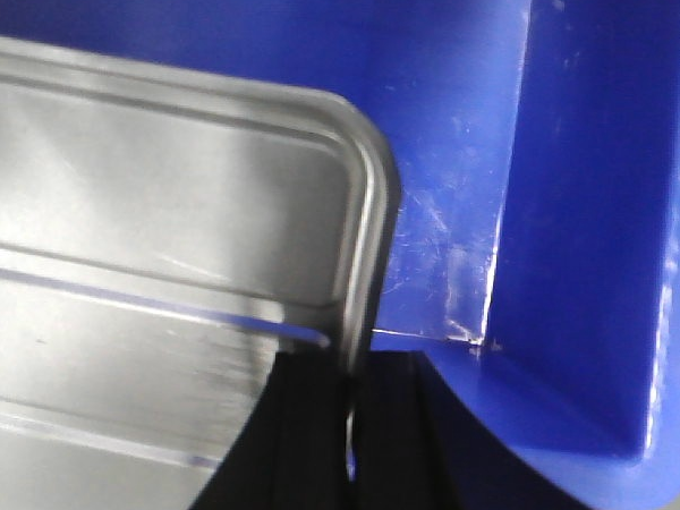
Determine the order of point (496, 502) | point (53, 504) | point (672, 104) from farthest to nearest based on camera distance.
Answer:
point (672, 104) → point (53, 504) → point (496, 502)

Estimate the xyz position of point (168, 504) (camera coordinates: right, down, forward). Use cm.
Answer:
(-3.7, 5.5, 12.5)

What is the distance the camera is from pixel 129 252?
0.380 feet

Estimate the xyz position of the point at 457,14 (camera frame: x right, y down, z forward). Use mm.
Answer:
(72, -148, 340)

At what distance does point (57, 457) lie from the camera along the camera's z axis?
0.415ft

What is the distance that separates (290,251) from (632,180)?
15.3 cm

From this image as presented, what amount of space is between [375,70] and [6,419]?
0.914 feet

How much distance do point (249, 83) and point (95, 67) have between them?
31 mm

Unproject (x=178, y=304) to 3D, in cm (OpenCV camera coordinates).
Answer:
(-3.3, 1.0, 11.4)

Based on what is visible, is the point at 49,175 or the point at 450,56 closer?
the point at 49,175

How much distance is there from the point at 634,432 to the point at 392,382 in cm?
12.9

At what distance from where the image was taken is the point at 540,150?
301 mm

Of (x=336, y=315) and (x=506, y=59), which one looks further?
(x=506, y=59)

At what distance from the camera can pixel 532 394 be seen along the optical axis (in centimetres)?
24.7

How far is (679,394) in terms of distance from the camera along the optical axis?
17.9 centimetres

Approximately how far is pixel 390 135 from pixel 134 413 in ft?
0.838

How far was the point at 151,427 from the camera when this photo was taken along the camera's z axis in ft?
0.395

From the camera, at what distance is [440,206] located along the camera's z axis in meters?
0.342

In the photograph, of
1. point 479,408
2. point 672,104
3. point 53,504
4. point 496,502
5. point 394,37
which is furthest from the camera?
point 394,37

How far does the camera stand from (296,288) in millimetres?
113

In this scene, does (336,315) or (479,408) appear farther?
(479,408)

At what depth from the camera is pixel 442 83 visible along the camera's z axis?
34.1 centimetres

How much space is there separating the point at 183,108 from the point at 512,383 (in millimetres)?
213
